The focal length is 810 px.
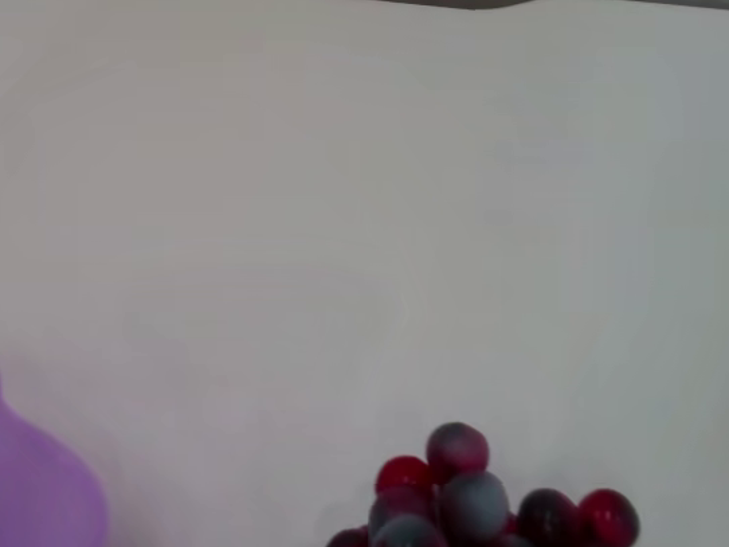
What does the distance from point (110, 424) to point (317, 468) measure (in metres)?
0.081

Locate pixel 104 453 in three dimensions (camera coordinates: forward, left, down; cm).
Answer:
(29.9, 9.4, 6.5)

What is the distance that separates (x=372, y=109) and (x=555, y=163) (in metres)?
0.100

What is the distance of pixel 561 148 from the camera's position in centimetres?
40.1

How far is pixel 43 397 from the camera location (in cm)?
31.7

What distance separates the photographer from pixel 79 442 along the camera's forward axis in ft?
0.991

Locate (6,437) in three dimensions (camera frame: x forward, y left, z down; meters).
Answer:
(0.252, 0.108, 0.050)

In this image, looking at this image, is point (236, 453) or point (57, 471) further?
point (236, 453)

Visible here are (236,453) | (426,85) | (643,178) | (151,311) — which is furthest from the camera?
(426,85)

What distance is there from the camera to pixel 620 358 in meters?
0.314

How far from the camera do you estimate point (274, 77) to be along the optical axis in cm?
45.3

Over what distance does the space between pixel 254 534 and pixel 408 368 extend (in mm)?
85

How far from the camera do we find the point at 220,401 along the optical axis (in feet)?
1.021

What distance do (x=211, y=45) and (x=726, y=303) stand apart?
312 mm

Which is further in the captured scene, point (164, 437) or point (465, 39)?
point (465, 39)

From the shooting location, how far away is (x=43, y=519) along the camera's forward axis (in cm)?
24.6

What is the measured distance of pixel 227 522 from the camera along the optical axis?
0.909 ft

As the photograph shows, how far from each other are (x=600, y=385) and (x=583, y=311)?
3.7 centimetres

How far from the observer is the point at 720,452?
28.3cm

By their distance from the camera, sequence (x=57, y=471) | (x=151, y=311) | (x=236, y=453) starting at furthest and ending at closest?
1. (x=151, y=311)
2. (x=236, y=453)
3. (x=57, y=471)

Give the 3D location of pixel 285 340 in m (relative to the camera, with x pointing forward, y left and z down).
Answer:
(0.329, 0.032, 0.027)

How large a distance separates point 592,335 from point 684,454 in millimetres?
60

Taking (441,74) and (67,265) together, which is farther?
(441,74)
